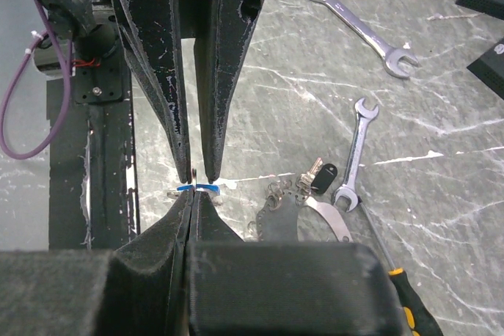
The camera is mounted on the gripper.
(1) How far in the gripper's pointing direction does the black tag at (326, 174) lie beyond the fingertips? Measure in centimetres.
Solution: 18.3 cm.
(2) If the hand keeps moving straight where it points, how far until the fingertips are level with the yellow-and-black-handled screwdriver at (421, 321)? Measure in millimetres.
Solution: 10 mm.
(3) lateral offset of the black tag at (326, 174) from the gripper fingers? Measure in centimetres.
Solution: 16.8 cm right.
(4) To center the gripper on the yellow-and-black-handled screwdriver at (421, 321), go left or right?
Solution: Right.
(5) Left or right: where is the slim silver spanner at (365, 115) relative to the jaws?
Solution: Right.
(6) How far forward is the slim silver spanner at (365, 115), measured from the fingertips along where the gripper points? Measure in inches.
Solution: 10.3 in.
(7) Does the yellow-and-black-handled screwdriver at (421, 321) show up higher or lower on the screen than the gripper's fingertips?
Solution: Lower.
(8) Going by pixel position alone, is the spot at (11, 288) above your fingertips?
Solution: No.
